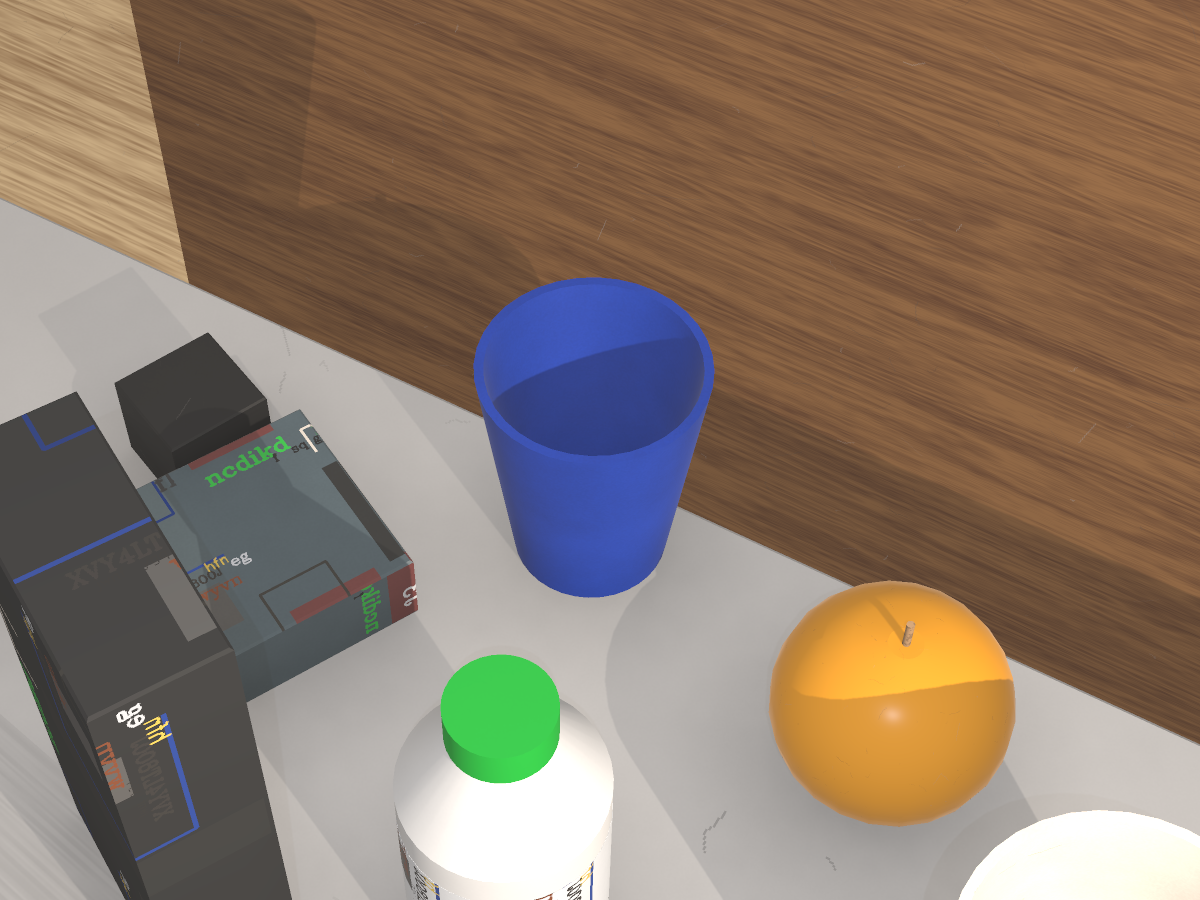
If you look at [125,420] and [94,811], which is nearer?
[94,811]

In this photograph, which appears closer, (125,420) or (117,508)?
(117,508)

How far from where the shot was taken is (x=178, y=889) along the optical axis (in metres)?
0.537

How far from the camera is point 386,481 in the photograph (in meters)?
0.730

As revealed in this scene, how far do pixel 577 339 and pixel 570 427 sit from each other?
40mm

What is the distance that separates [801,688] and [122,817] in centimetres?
21.2

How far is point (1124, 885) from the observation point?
1.842 feet

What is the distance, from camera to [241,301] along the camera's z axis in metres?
1.252

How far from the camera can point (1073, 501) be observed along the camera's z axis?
1000 mm

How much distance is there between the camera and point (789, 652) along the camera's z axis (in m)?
0.631

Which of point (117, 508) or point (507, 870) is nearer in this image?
point (117, 508)

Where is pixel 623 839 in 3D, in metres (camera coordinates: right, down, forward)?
(0.007, 0.120, 0.649)

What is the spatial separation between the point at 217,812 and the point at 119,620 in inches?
2.71

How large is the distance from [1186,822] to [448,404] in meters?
0.287

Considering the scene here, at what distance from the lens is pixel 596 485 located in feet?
2.086

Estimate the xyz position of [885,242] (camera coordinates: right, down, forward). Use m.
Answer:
(0.127, -0.092, 0.937)

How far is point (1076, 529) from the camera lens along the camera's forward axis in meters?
1.014

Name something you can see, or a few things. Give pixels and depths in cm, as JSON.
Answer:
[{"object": "bottle", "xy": [504, 792], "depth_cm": 53.3}, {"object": "box", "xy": [283, 550], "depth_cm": 67.6}]
